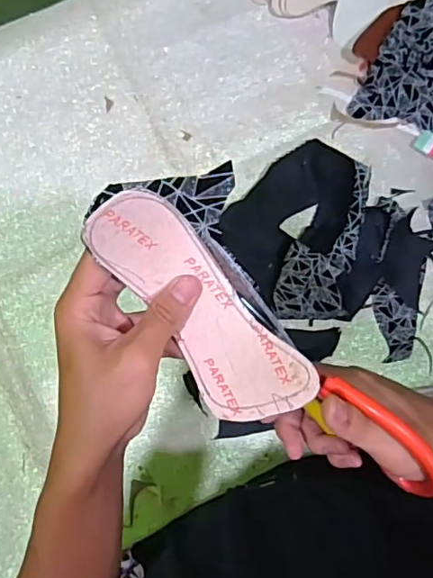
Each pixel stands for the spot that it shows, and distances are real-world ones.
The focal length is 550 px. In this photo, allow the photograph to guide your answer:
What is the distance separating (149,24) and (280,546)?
58.7 centimetres

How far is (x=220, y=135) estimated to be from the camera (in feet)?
2.10

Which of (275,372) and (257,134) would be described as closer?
(275,372)

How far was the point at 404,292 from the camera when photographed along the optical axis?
2.007 ft

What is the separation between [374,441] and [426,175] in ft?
1.33

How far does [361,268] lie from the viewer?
1.996 feet

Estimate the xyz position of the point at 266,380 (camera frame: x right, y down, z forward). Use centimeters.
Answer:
(2.8, 5.3, 31.6)

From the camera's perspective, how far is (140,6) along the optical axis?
2.154ft

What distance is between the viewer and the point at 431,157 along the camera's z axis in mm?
626

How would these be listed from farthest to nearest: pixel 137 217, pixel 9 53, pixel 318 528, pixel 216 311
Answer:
pixel 9 53, pixel 318 528, pixel 216 311, pixel 137 217

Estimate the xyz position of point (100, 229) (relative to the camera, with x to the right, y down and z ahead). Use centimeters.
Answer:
(-6.1, -3.1, 29.1)

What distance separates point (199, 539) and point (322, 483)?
14.8 cm

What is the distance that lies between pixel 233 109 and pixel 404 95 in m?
0.19

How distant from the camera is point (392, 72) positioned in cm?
61.6

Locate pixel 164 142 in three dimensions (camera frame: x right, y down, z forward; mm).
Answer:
(-61, -168, 644)

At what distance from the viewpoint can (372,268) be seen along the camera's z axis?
60.8cm

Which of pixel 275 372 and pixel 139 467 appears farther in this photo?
pixel 139 467

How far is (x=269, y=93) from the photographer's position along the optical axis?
0.64 m

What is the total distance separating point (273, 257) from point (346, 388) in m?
0.31

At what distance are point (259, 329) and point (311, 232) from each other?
1.076 feet

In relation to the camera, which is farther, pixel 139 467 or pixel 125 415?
pixel 139 467

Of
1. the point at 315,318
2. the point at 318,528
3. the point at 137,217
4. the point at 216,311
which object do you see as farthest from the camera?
the point at 315,318

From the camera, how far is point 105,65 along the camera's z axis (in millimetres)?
651
